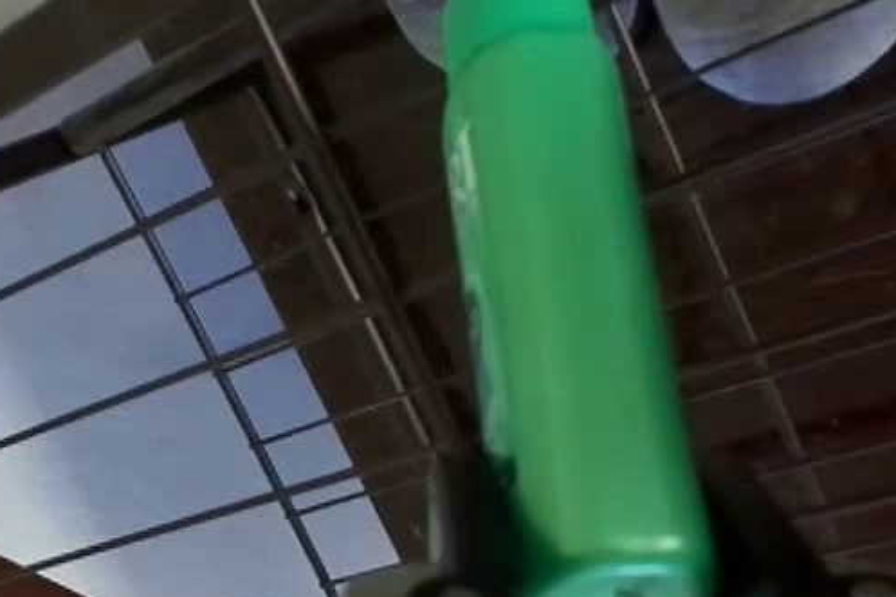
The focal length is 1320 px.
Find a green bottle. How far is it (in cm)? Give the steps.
Pixel: (577, 390)
Edge pixels: (472, 329), (654, 294)
Size in the image = sqrt((654 - 472)**2 + (329 - 294)**2) = 185 px
Physical size ~ 2.4 cm
Distance = focal length * physical size / size in the image = 1320 * 2.4 / 185 = 17.1 cm
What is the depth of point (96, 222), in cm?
84.8
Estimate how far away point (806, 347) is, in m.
0.541
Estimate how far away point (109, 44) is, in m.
0.239
